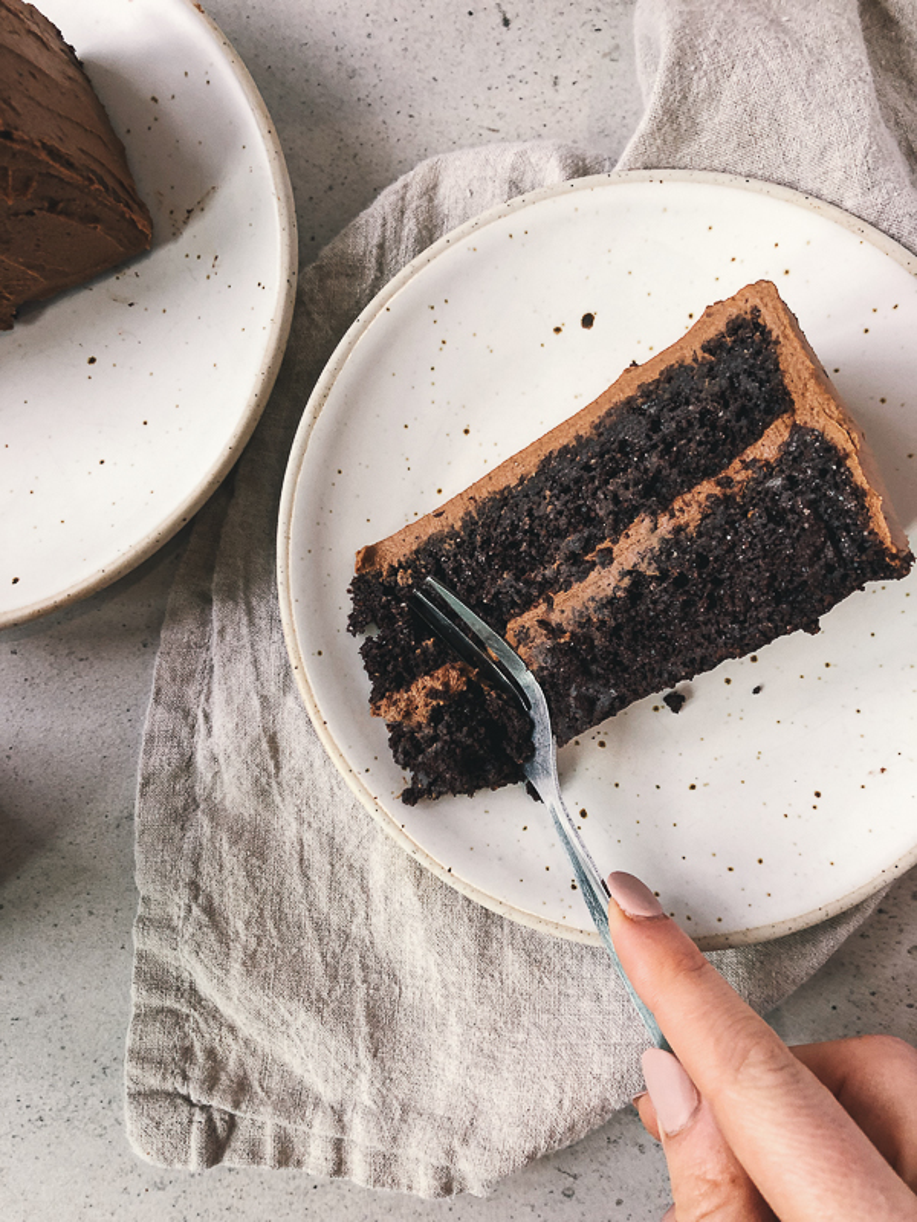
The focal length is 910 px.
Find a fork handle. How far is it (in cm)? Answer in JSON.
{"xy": [598, 903], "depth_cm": 20.1}
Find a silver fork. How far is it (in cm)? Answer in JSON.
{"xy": [540, 761], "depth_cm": 20.3}
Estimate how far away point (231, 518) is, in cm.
23.1
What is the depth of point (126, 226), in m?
0.210
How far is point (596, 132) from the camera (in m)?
0.227
